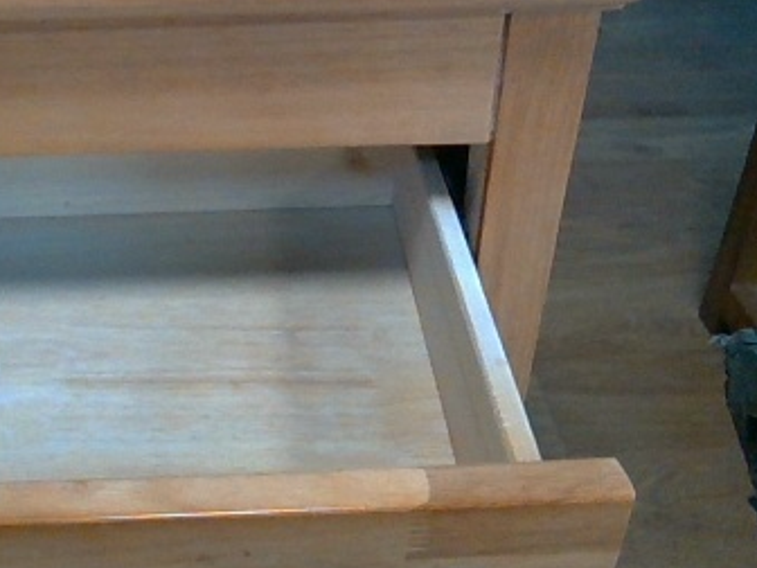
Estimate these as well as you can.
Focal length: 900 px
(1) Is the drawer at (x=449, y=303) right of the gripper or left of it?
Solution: Right, I think.
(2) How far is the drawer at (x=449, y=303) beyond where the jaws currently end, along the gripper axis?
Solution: 0.219 metres forward.
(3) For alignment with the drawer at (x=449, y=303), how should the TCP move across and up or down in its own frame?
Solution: It's 0.067 metres right and 0.174 metres down in the gripper's frame.
